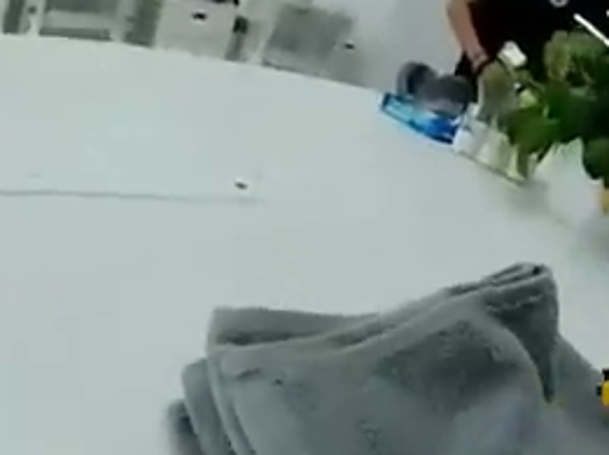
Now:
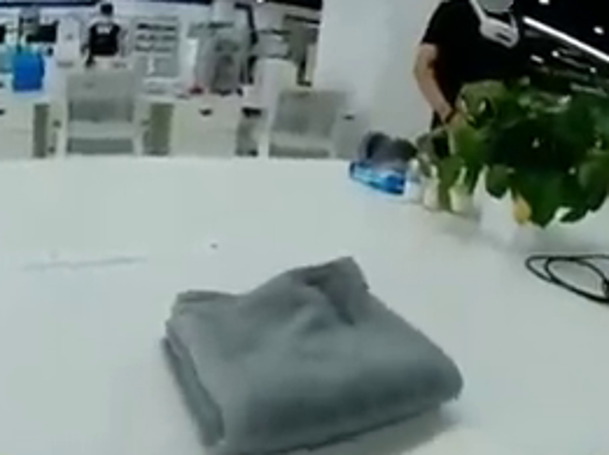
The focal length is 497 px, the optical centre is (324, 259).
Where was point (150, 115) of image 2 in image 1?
[136, 12]
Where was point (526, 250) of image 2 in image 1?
[602, 245]
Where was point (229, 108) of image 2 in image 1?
[224, 15]
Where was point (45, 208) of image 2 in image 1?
out of view
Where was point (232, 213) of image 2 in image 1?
[253, 133]
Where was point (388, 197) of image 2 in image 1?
[434, 144]
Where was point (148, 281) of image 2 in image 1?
[130, 239]
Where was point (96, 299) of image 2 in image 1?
[31, 275]
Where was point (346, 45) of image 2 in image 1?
out of view
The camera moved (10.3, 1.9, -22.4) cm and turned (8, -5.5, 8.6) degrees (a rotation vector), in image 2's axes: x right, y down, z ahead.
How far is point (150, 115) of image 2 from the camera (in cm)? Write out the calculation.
Match in image 1: (136, 12)
Lens distortion: too large to triangulate
Depth ~ 271.8 cm
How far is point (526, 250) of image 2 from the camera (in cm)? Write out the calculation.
Match in image 1: (602, 245)
Lens distortion: too large to triangulate
Depth ~ 80.2 cm
